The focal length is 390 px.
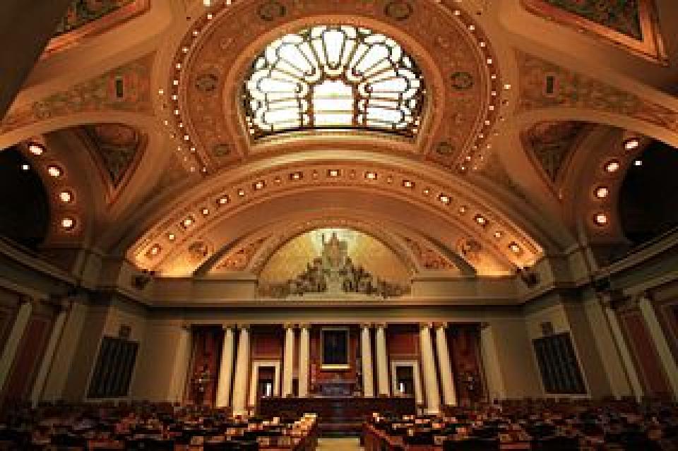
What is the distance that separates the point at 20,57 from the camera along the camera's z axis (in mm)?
3273

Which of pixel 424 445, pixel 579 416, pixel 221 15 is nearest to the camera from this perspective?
pixel 424 445

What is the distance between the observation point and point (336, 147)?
52.8 ft

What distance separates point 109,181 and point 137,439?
1161 cm

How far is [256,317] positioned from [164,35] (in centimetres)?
1125

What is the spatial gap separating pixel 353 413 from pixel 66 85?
41.0 ft

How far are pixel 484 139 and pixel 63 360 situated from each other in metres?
15.5

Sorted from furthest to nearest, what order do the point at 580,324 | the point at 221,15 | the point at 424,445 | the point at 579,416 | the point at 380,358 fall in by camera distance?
the point at 380,358 → the point at 580,324 → the point at 221,15 → the point at 579,416 → the point at 424,445

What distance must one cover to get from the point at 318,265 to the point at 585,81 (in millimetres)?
12086

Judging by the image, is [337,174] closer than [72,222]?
No

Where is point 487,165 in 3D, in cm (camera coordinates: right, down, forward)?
(542, -219, 1414)

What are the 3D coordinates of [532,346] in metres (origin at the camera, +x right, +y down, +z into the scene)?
(7.81, 4.88, 15.68)

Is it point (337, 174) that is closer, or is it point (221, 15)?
point (221, 15)

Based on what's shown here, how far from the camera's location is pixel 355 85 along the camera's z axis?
1381 centimetres

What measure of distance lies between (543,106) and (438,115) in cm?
334

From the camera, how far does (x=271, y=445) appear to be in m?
4.84

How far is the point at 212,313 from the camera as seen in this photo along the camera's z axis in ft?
54.5

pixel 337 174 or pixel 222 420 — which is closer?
pixel 222 420

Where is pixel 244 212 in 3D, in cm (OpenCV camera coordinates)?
(-427, -60, 1745)

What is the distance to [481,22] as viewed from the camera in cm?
940

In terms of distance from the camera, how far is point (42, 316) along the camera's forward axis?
11625 mm

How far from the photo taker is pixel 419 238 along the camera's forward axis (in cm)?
1789

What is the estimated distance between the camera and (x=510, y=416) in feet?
28.0
